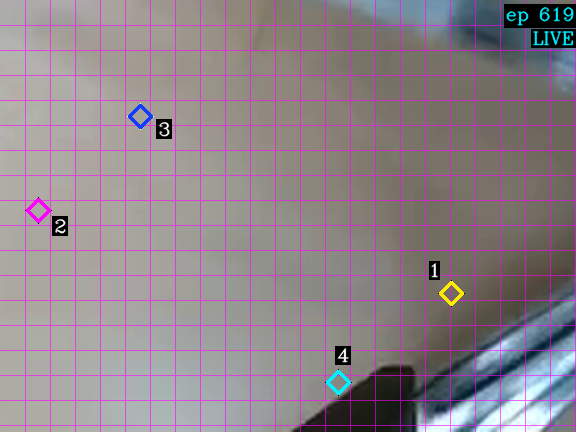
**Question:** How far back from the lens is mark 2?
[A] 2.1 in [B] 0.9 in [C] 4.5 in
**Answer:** [C]

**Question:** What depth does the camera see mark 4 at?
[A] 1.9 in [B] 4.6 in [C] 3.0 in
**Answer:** [B]

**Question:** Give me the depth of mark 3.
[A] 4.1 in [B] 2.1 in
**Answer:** [A]

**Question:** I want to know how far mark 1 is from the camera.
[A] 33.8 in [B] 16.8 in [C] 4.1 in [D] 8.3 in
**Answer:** [C]

